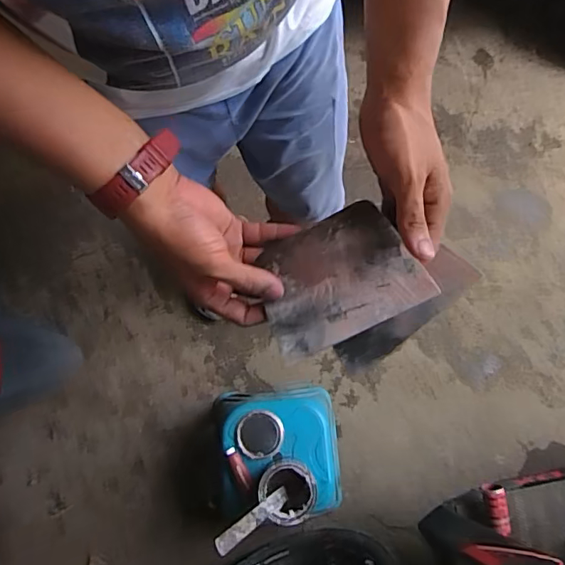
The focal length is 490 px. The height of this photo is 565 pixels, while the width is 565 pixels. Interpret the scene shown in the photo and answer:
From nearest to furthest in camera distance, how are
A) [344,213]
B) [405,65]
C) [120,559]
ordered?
[405,65] → [344,213] → [120,559]

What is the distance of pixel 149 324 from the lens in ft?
4.203

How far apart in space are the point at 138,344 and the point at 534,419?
1022 millimetres

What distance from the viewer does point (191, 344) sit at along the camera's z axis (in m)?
1.263

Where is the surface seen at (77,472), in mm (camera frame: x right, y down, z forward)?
(-491, 457, 1175)

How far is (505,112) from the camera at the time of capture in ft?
4.878

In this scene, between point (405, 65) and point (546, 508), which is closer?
point (405, 65)

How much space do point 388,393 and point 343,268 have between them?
35.53 inches

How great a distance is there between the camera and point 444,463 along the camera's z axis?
1.199 m

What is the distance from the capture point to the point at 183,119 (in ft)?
2.019

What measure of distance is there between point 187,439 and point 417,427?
572 millimetres

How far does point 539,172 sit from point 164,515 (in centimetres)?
137.0

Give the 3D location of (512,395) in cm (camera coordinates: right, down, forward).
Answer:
(58.4, 28.6, 124.0)

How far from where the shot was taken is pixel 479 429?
121.7 cm

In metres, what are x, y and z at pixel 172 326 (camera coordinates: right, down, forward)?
(-0.288, 0.116, 1.280)

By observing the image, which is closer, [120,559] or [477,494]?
[477,494]

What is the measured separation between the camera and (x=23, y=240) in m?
1.293

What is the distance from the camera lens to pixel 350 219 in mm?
403

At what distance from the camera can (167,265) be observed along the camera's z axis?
133.2 cm

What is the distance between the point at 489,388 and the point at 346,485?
1.437 feet

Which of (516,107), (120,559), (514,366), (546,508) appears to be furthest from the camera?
(516,107)

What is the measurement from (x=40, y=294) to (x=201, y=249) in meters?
1.081
